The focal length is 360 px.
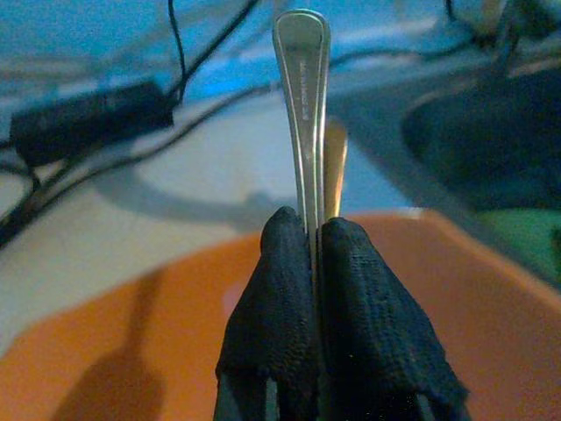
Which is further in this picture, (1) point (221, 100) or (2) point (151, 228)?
(1) point (221, 100)

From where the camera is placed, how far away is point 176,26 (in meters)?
0.339

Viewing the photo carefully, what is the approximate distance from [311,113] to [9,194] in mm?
281

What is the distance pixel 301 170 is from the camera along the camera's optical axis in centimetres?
10.2

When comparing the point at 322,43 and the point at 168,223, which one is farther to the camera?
the point at 168,223

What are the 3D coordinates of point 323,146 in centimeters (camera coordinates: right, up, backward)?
(1.2, 2.0, -10.9)

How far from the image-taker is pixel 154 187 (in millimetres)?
273

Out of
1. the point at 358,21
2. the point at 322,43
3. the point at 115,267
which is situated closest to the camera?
the point at 322,43

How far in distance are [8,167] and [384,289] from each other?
342 mm

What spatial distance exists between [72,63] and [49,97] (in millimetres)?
41

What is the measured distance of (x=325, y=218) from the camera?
9.7cm

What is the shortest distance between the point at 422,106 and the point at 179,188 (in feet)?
0.836

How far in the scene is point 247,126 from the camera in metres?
0.325

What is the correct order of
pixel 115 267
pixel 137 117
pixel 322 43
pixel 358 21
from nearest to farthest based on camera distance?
pixel 322 43 < pixel 115 267 < pixel 137 117 < pixel 358 21

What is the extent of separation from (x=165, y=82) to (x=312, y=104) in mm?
305

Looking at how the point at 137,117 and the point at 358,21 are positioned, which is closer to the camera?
the point at 137,117

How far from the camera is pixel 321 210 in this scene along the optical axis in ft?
0.323

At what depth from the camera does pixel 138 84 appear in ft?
1.109

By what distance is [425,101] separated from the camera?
36.2 cm

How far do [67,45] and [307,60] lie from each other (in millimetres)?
321

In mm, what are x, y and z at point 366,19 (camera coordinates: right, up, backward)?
(94, 220, -403)

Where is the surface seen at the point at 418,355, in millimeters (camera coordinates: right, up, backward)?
(21, -23, -56)

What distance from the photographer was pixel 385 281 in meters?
0.068
